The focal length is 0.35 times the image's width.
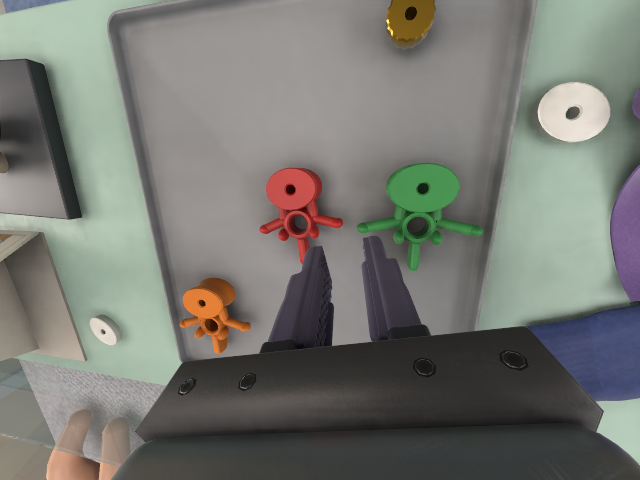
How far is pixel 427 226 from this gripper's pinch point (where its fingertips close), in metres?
0.078

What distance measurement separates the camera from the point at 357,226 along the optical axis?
0.639 ft

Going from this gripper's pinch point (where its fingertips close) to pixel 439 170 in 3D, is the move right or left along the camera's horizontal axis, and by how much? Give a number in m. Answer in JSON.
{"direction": "right", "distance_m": 0.065}

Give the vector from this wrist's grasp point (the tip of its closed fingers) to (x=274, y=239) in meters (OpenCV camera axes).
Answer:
(-0.061, -0.014, 0.080)

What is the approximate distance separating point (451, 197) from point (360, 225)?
0.067 m

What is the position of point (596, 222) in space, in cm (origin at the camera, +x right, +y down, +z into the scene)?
(20.7, -1.3, 18.0)

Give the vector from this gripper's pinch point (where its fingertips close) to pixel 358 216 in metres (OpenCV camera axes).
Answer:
(0.017, -0.034, 0.058)

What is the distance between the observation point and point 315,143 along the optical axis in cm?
20.0

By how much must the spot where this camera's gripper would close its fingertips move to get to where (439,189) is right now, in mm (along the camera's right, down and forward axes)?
(66, -48, 15)

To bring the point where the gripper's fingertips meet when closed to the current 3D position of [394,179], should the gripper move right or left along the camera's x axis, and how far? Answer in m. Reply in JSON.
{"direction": "right", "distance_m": 0.036}

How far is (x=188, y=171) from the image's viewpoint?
0.755 ft

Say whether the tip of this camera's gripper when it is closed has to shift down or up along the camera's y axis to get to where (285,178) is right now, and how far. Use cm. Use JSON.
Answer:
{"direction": "up", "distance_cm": 6.1}

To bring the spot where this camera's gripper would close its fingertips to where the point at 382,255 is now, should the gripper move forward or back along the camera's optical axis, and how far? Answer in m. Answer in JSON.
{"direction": "back", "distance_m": 0.032}

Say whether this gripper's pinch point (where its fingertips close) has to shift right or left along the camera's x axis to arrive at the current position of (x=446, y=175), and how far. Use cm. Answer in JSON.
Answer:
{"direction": "right", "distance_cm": 6.9}

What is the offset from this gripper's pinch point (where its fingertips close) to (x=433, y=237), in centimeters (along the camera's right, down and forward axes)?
(6.7, -1.5, 2.5)

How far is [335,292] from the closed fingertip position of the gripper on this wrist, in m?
0.091

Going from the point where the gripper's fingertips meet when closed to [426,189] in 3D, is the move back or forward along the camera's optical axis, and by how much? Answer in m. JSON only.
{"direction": "forward", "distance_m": 0.023}

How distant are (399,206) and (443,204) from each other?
3.0 centimetres

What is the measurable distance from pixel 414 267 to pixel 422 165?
7.8 centimetres

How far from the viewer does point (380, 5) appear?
0.547 feet
